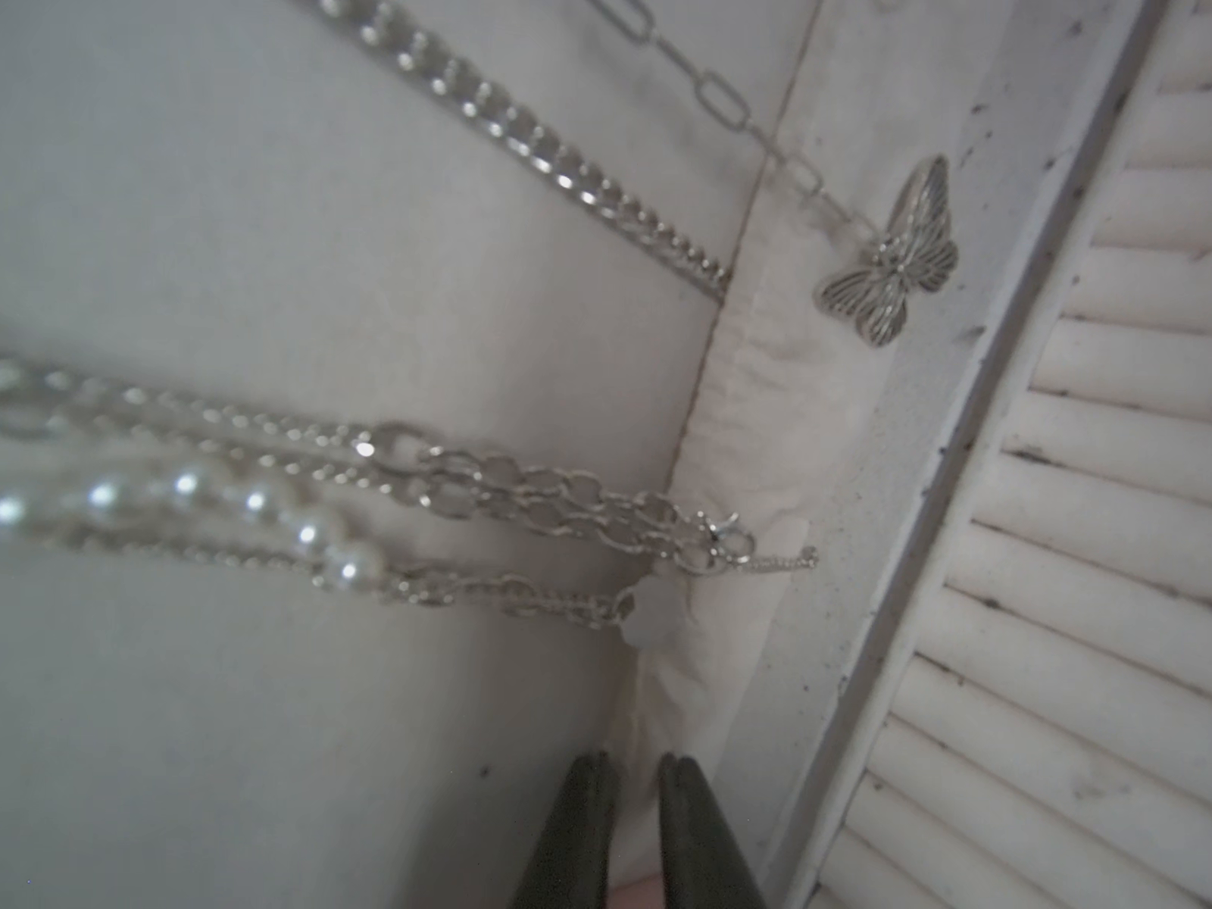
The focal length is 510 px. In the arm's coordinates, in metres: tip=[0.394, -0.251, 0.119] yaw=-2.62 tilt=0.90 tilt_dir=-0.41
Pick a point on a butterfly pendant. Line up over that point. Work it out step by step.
Butterfly pendant: pixel (913, 257)
Where the gripper would land: (617, 764)
Error right in the picture ≈ 0.055 m
Error up in the picture ≈ 0.086 m
Picture right, in the arm's axes = (cos(yaw), sin(yaw)) = (cos(-2.62), sin(-2.62)) = (-0.867, -0.498)
Picture up, in the arm's axes = (-sin(yaw), cos(yaw)) = (0.498, -0.867)
Move = error right × picture right + error up × picture up = 0.055 × (-0.867, -0.498) + 0.086 × (0.498, -0.867) = (-0.005, -0.102) m
Target = tip + move = (0.394, -0.251) + (-0.005, -0.102) = (0.389, -0.353) m
Distance to move = √((-0.005)² + (-0.102)²) = 0.102 m
Lined up already (within 0.02 m)? 0.102 ≥ 0.02, so no
